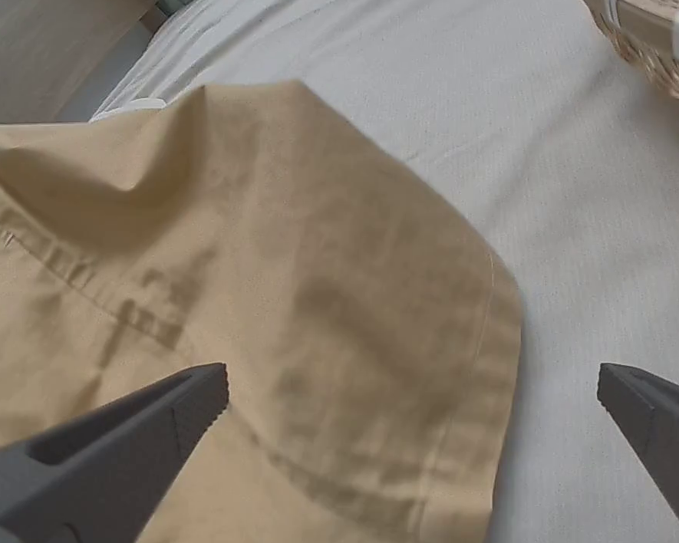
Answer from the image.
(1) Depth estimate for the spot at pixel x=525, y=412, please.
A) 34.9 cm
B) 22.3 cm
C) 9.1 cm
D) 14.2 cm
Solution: D) 14.2 cm
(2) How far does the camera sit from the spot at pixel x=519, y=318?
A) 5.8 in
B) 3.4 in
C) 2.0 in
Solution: A) 5.8 in
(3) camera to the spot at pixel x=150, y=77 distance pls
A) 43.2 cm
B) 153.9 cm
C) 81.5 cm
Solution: C) 81.5 cm
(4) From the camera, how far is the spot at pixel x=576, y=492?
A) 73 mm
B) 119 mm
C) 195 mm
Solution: B) 119 mm
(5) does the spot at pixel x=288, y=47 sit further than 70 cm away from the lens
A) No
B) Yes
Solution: A) No
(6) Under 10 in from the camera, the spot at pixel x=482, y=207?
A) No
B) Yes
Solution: B) Yes
